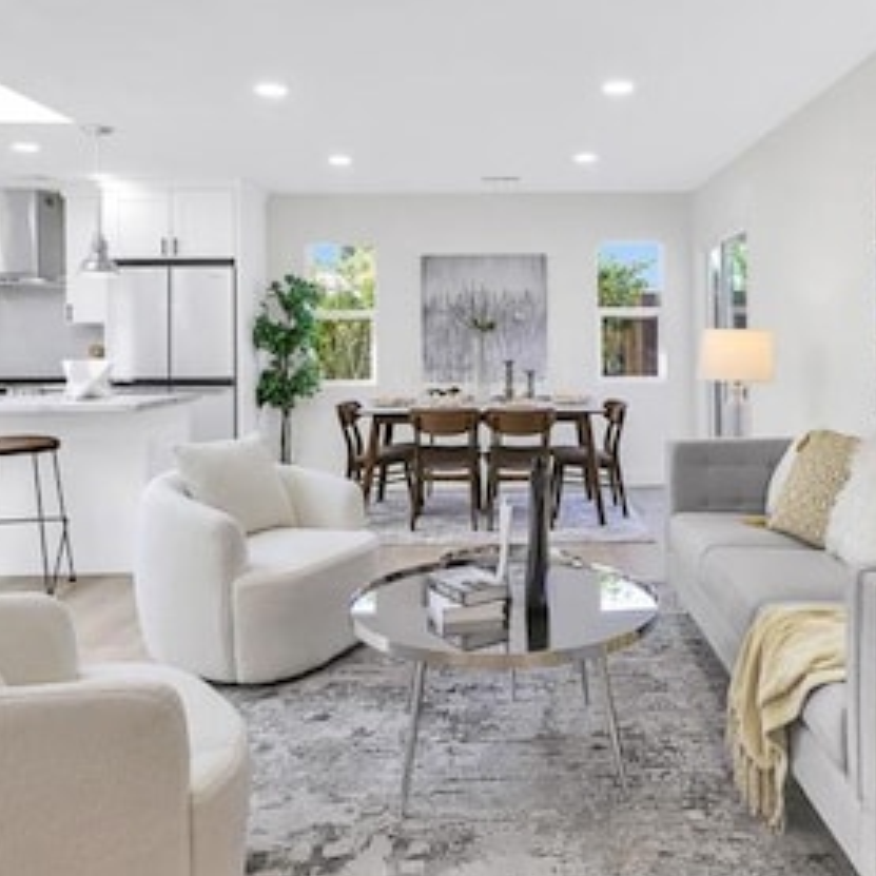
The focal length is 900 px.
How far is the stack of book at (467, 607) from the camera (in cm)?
259.6
